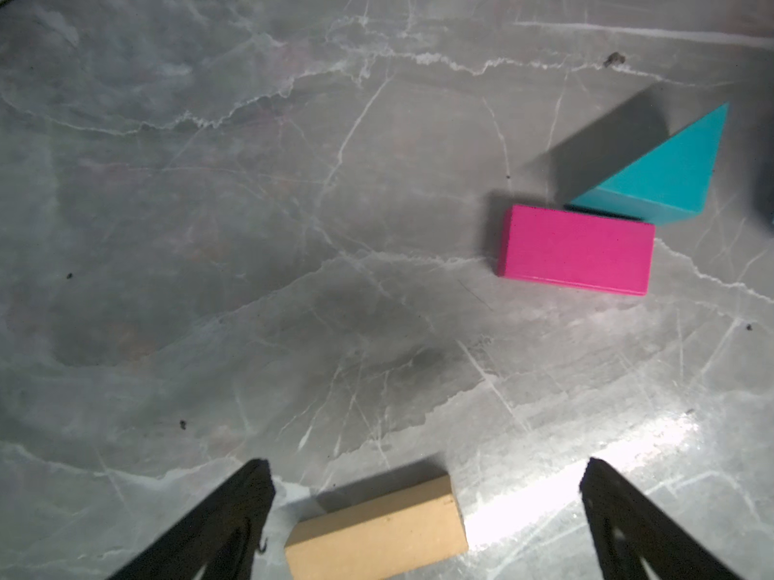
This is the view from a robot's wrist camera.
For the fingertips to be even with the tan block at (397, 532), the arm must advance 0.7 in.
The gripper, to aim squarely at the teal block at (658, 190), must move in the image up.
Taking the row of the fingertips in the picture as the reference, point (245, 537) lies below it.
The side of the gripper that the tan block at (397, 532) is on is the left.
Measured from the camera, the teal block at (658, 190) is 4.8 in away.
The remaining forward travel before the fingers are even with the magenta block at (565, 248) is 2.6 in.
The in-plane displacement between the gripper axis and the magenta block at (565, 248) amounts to 2.1 in to the right and 1.6 in up.
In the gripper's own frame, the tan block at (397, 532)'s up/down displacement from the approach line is 2.4 in down.
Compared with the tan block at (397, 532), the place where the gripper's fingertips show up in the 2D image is higher.
